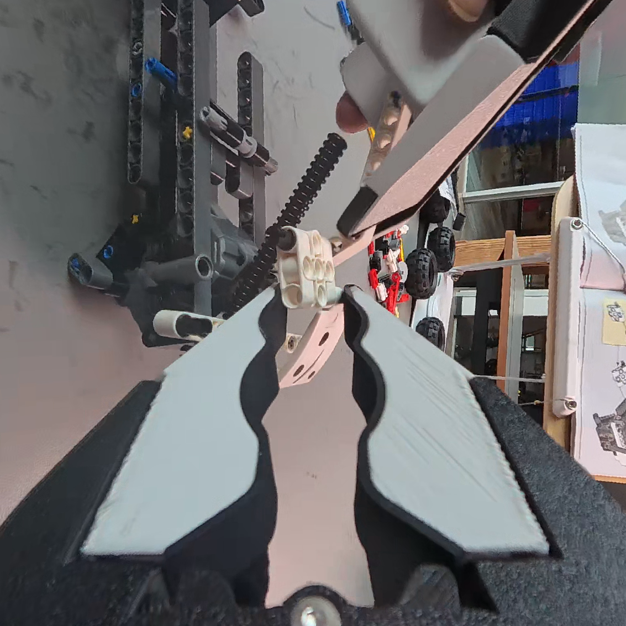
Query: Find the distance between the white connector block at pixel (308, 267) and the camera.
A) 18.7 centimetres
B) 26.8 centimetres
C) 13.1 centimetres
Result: C
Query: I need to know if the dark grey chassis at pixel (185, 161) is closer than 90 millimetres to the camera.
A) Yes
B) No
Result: B
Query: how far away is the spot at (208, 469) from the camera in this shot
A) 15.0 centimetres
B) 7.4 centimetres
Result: B
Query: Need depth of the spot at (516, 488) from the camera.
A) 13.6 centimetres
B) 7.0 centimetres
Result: B
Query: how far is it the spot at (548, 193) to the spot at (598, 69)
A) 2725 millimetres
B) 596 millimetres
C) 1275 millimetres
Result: C
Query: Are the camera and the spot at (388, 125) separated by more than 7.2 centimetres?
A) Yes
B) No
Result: A
